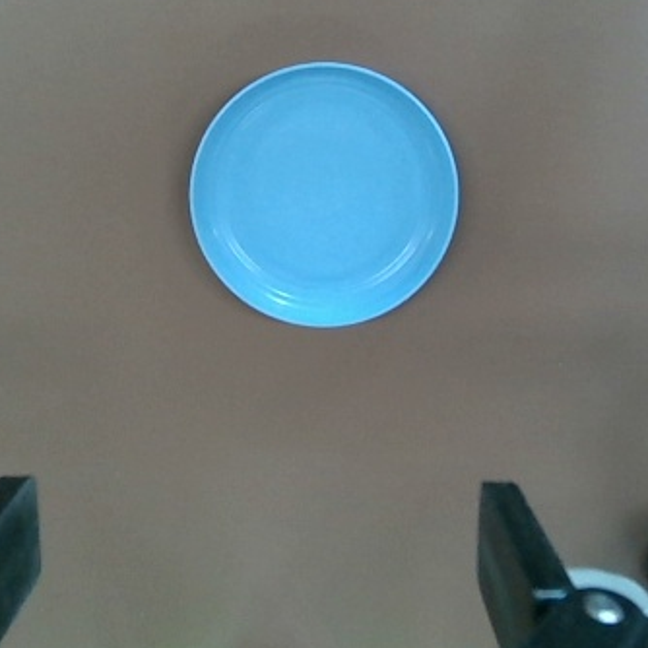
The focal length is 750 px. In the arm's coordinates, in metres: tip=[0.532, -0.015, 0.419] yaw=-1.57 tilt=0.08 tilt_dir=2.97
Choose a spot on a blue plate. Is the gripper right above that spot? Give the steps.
Blue plate: at (324, 173)
Where the gripper would land: (303, 196)
Offset right in the picture ≈ 0.017 m
Offset up in the picture ≈ 0.017 m
Picture right, in the arm's axes = (cos(yaw), sin(yaw)) = (cos(-1.57), sin(-1.57)) = (0.001, -1.000)
Picture up, in the arm's axes = (-sin(yaw), cos(yaw)) = (1.000, 0.001)
Move = offset right · picture right + offset up · picture up = 0.017 · (0.001, -1.000) + 0.017 · (1.000, 0.001) = (0.017, -0.017) m
Target = tip + move = (0.532, -0.015) + (0.017, -0.017) = (0.549, -0.032) m
Distance to move = √(0.017² + (-0.017)²) = 0.024 m
Lined up (within 0.02 m)? 0.024 ≥ 0.02, so no
